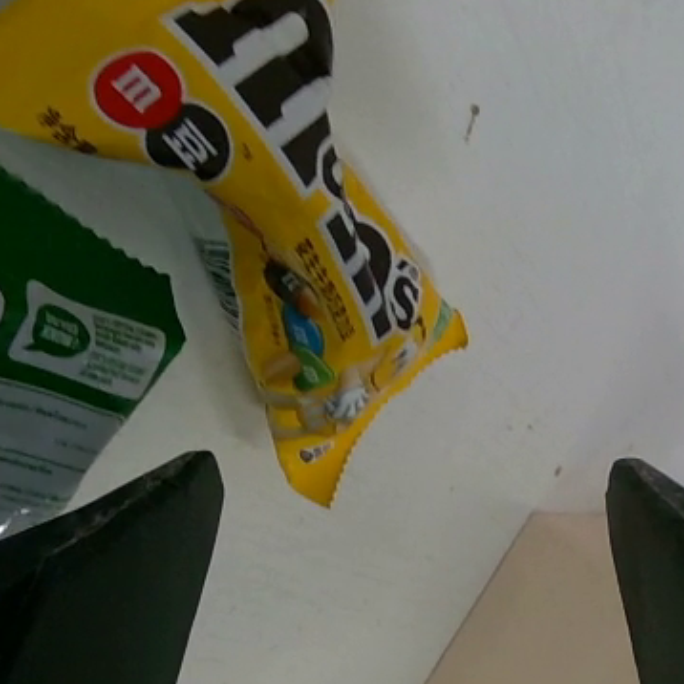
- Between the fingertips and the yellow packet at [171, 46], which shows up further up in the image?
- the yellow packet at [171, 46]
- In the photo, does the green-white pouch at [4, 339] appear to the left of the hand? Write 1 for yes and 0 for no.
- 1
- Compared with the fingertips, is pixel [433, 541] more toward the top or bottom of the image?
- bottom
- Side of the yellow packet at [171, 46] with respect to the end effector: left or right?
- left
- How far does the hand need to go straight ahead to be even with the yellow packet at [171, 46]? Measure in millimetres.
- 28 millimetres
